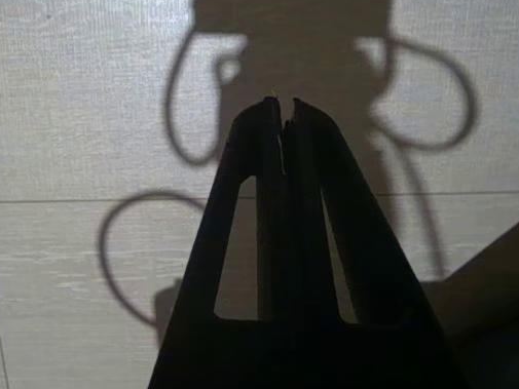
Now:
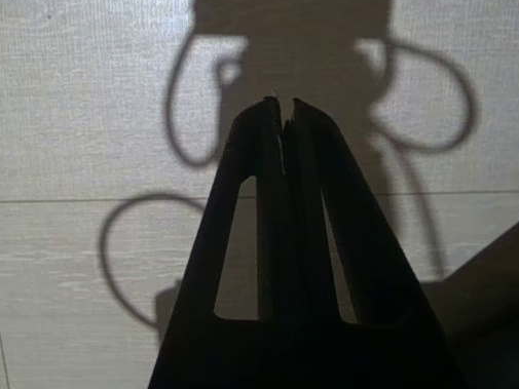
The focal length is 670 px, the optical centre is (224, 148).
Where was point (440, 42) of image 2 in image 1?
[441, 42]
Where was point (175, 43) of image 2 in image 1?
[174, 43]
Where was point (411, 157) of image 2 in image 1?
[412, 157]
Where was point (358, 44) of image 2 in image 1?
[358, 43]
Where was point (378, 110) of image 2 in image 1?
[379, 109]
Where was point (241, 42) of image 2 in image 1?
[240, 42]
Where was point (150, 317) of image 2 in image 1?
[150, 317]
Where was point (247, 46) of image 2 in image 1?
[246, 46]
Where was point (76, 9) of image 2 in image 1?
[76, 9]
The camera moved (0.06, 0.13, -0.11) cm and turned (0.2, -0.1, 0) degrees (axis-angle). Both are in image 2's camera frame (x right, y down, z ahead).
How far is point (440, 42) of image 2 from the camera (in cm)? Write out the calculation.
Same point in image 1: (441, 42)
Lens distortion: small
Without the rotation = (441, 42) rotated by (-0.2, 0.1, 0) degrees = (442, 44)
Shift in x = 442 - 440 = 2 px, too small to triangulate
Depth ≈ 44.9 cm
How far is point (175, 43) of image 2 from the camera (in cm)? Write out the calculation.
Same point in image 1: (174, 43)
Lens distortion: small
Without the rotation = (174, 43) rotated by (-0.2, 0.1, 0) degrees = (175, 45)
Shift in y = 45 - 43 = 2 px, too small to triangulate
Depth ≈ 45.3 cm
